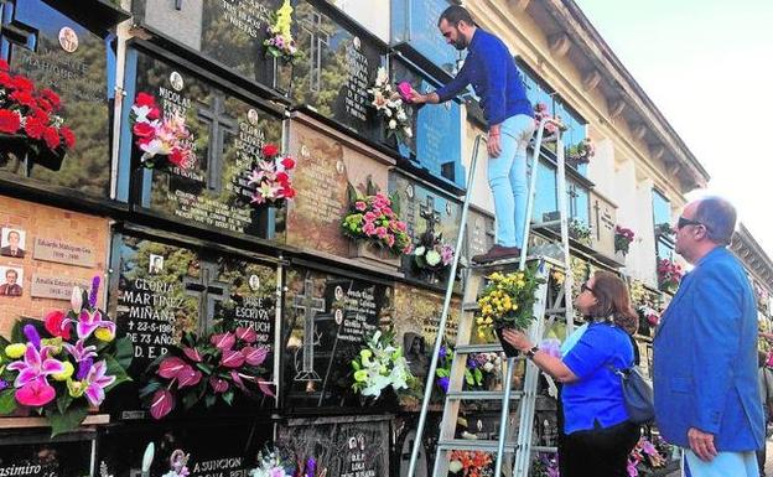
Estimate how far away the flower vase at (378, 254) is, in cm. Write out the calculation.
Opposite edges: (350, 246), (401, 262)
Physical size: about 39.7 cm
Size in the image = sqrt((401 - 350)^2 + (262 - 246)^2) = 53 px
Focal length: about 740 px
Depth = focal length * physical size / size in the image = 740 * 39.7 / 53 = 554.3 cm
